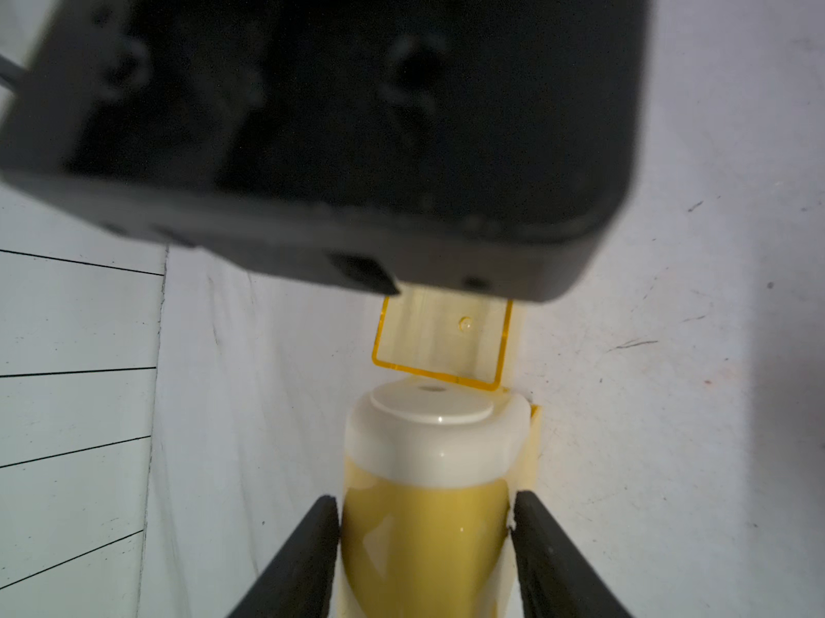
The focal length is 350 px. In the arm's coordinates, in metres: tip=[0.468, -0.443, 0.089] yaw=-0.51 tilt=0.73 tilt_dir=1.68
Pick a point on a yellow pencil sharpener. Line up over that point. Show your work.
Yellow pencil sharpener: at (425, 535)
Where the gripper would land: (406, 504)
Error right in the picture: about 0.015 m
Error up in the picture: about 0.004 m
Picture right, in the arm's axes = (cos(yaw), sin(yaw)) = (cos(-0.51), sin(-0.51)) = (0.873, -0.488)
Picture up, in the arm's axes = (-sin(yaw), cos(yaw)) = (0.488, 0.873)
Move = error right * picture right + error up * picture up = 0.015 * (0.873, -0.488) + 0.004 * (0.488, 0.873) = (0.015, -0.004) m
Target = tip + move = (0.468, -0.443) + (0.015, -0.004) = (0.483, -0.447) m
Length of the move = sqrt(0.015^2 + (-0.004)^2) = 0.016 m
Already lined up (within 0.02 m)? 0.016 < 0.02, so yes
